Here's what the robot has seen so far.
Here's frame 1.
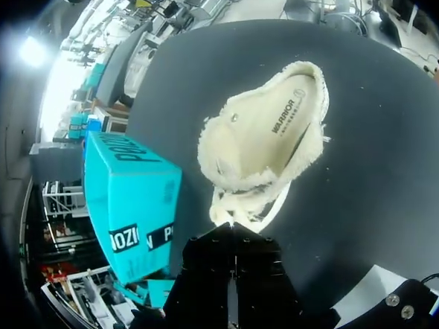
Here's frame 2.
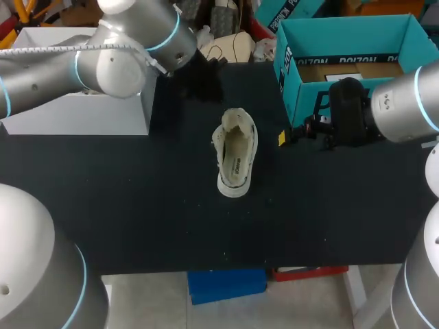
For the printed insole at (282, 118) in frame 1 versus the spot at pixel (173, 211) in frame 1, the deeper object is the spot at pixel (173, 211) in frame 1.
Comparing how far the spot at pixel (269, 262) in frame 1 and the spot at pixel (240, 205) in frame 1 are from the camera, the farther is the spot at pixel (240, 205) in frame 1.
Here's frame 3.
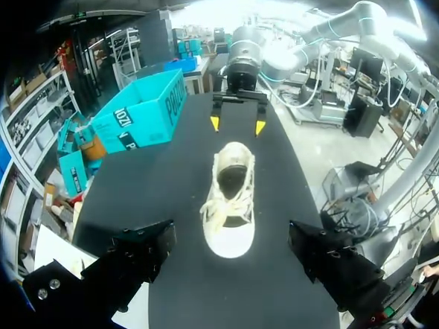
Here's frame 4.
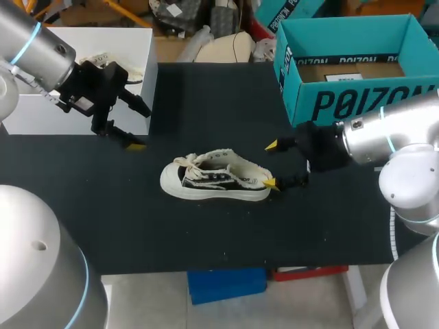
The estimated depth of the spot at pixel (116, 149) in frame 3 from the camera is 19.5 inches.
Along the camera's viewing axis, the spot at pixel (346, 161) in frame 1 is 6.3 inches out.
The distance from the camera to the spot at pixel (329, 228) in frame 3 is 31.0 inches.
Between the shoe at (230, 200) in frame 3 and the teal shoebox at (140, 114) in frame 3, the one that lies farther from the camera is the teal shoebox.
